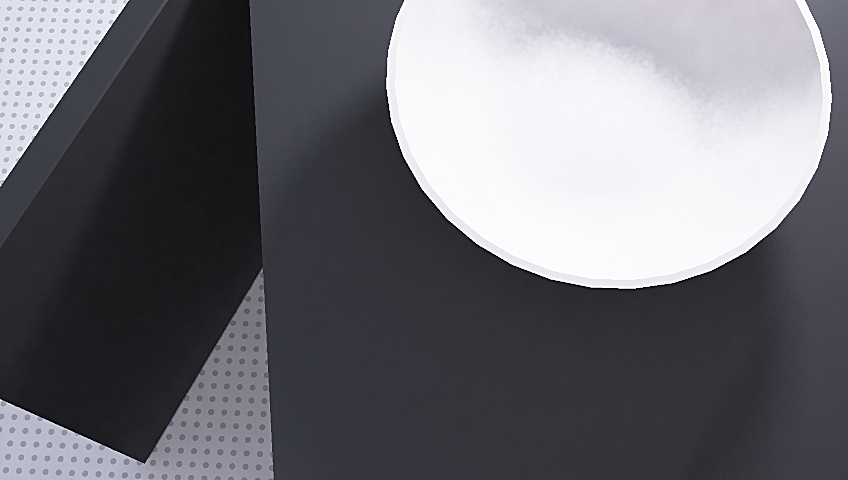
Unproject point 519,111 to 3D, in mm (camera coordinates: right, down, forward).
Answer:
(36, -49, 415)

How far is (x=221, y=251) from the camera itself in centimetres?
64.1

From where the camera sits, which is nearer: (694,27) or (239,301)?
(694,27)

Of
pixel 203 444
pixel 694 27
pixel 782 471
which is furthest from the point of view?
pixel 203 444

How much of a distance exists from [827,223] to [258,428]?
0.415 metres

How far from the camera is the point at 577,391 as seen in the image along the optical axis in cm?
38.6

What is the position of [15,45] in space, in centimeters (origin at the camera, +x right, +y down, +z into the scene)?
(-29.6, -14.1, 79.1)

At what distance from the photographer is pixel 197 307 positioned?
0.648 metres

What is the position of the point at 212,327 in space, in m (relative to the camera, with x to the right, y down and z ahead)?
(-0.134, 0.056, 0.694)

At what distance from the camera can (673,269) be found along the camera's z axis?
0.365 m

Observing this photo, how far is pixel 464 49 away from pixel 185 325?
0.303m

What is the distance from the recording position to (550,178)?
407 mm

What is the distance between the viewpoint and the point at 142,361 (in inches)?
23.76

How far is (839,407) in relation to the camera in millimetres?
384

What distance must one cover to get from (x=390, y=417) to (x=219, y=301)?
0.321 m

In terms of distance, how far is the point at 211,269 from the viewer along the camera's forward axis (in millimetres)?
640

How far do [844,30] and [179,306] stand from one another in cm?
37.7

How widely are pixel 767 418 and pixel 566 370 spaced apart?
0.072 metres

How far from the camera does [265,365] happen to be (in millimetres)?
717

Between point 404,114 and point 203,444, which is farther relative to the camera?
point 203,444

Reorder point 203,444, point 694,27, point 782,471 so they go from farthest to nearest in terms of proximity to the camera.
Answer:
point 203,444
point 694,27
point 782,471

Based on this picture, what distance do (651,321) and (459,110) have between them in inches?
4.14
